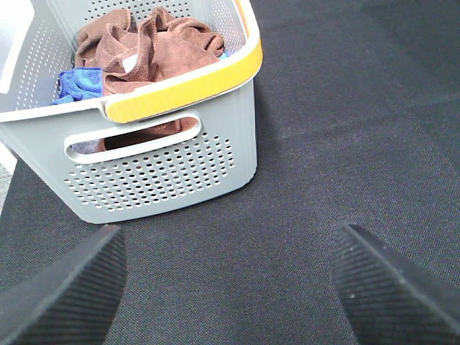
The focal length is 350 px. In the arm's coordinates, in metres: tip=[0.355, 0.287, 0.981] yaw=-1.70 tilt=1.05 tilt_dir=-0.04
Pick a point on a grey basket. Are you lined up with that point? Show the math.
Grey basket: at (169, 180)
Going straight down, the gripper lands: below the picture
Gap right in the picture ~ -0.087 m
Gap up in the picture ~ 0.167 m
Picture right, in the arm's axes = (cos(yaw), sin(yaw)) = (cos(-1.70), sin(-1.70)) = (-0.129, -0.992)
Picture up, in the arm's axes = (-sin(yaw), cos(yaw)) = (0.992, -0.129)
Move = gap right * picture right + gap up * picture up = -0.087 * (-0.129, -0.992) + 0.167 * (0.992, -0.129) = (0.177, 0.065) m
Goal = tip + move = (0.355, 0.287) + (0.177, 0.065) = (0.532, 0.352) m
Distance to move = sqrt(0.177**2 + 0.065**2) = 0.189 m
Lined up (within 0.02 m)? 0.189 >= 0.02, so no
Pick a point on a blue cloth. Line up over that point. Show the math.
Blue cloth: at (79, 81)
Going straight down, the gripper lands: below the picture
Gap right in the picture ~ -0.224 m
Gap up in the picture ~ 0.332 m
Picture right, in the arm's axes = (cos(yaw), sin(yaw)) = (cos(-1.70), sin(-1.70)) = (-0.129, -0.992)
Picture up, in the arm's axes = (-sin(yaw), cos(yaw)) = (0.992, -0.129)
Move = gap right * picture right + gap up * picture up = -0.224 * (-0.129, -0.992) + 0.332 * (0.992, -0.129) = (0.358, 0.179) m
Goal = tip + move = (0.355, 0.287) + (0.358, 0.179) = (0.713, 0.466) m
Distance to move = sqrt(0.358**2 + 0.179**2) = 0.400 m
Lined up before moving (within 0.02 m)? 0.400 >= 0.02, so no
